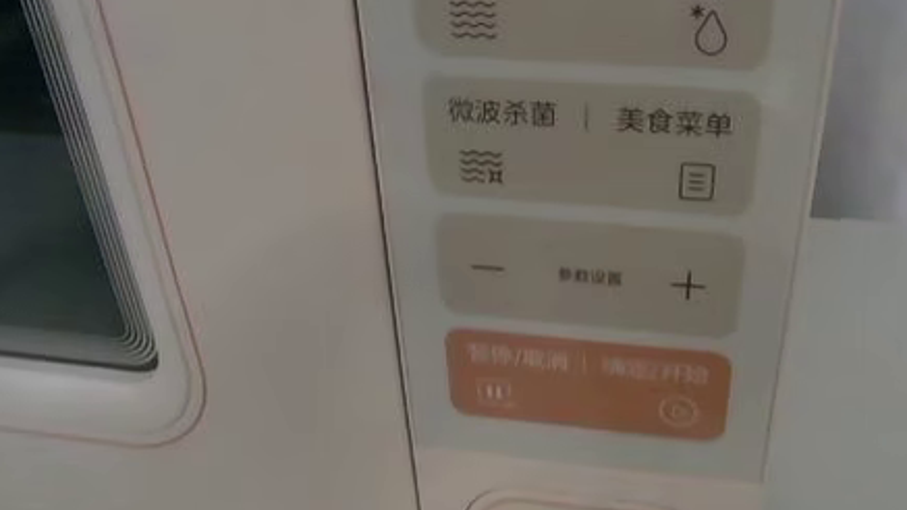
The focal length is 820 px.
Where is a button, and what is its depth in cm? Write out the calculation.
Pixel: (507, 268)
Opposite edges: (438, 263), (738, 287)
Size in pixels = sqrt((738 - 438)**2 + (287 - 263)**2) = 301 px
Physical size ~ 5.8 cm
Distance = focal length * physical size / size in pixels = 820 * 5.8 / 301 = 15.8 cm
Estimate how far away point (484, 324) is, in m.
0.167
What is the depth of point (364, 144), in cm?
15.2
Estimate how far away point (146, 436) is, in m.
0.206
